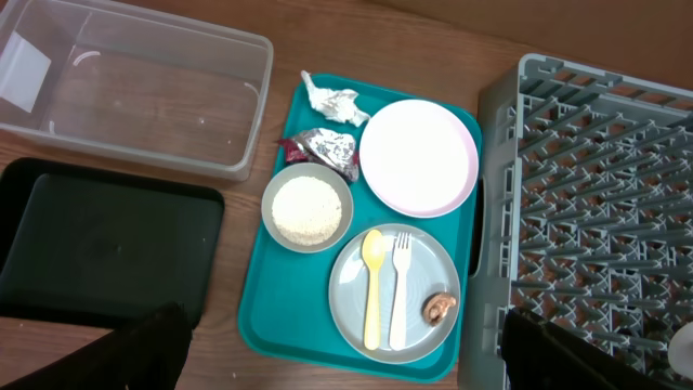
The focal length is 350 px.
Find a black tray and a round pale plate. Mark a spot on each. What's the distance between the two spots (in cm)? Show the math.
Black tray: at (109, 233), depth ≈ 46.4 cm
Round pale plate: at (431, 275), depth ≈ 50.9 cm
Offset across the image ≈ 44.2 cm
Depth offset = 50.9 - 46.4 = 4.5 cm
Total distance = √(offset across the image² + depth offset²) = √(44.2² + 4.5²) = 44.4 cm
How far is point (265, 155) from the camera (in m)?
0.520
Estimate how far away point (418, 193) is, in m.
0.532
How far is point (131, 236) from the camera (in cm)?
46.7
